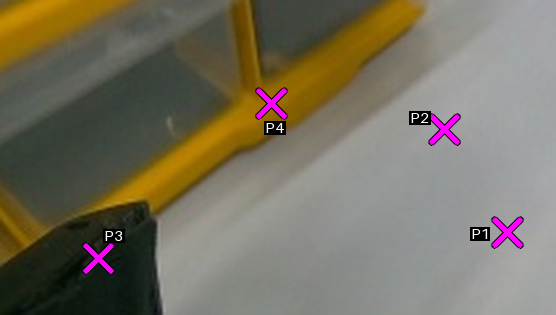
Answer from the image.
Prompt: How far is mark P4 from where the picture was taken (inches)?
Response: Approx. 11.5 inches

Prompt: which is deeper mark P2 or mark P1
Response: Mark P2

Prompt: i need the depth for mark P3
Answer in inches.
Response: Approx. 3.0 inches

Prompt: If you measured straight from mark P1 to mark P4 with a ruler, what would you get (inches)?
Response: Approx. 5.2 inches

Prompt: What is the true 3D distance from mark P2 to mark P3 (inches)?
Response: Approx. 10.1 inches

